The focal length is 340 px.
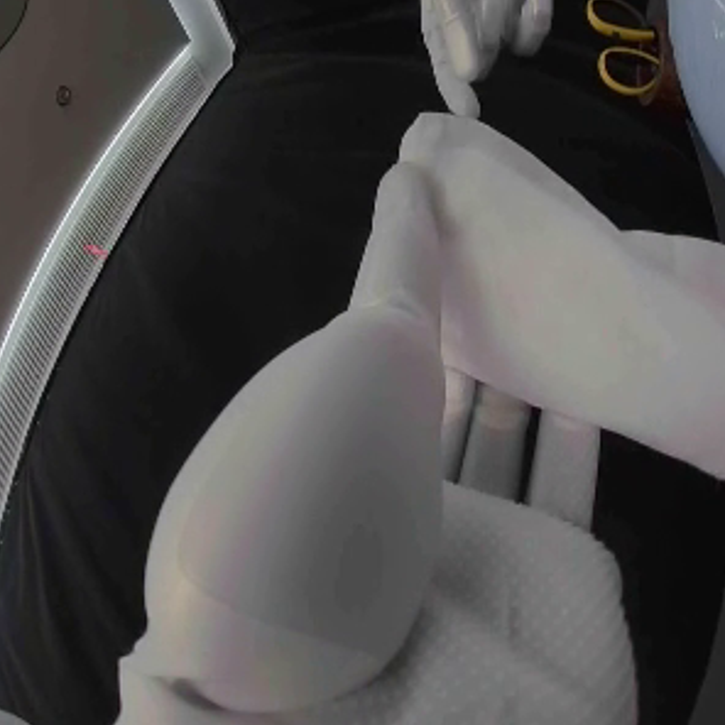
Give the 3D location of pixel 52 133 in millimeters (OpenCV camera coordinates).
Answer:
(-1025, -575, 688)

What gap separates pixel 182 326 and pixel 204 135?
0.69m

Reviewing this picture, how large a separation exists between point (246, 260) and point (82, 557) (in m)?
0.82

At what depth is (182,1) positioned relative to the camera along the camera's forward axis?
2.971 ft

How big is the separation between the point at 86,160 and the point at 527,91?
4.781 ft

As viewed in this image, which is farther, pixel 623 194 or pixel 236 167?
pixel 236 167

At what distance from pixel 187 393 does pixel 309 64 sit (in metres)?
1.04

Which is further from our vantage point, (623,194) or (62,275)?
(62,275)

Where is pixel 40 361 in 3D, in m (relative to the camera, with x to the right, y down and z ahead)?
(-1.125, 0.040, 0.839)

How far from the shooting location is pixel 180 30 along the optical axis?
3.125 ft

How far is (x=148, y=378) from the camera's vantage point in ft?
2.59

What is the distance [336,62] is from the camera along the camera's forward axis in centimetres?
101.0

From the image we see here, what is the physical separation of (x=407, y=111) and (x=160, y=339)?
87.9cm

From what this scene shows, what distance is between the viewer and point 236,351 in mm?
751

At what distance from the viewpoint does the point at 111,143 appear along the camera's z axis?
0.89 meters

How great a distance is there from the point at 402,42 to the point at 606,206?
2.666 feet

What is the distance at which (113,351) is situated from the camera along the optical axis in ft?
2.78

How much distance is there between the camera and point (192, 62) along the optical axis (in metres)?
1.05

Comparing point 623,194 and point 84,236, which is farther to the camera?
point 84,236

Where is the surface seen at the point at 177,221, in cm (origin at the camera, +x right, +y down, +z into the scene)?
(-60.7, -36.0, 94.4)

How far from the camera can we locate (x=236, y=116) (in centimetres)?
105.4
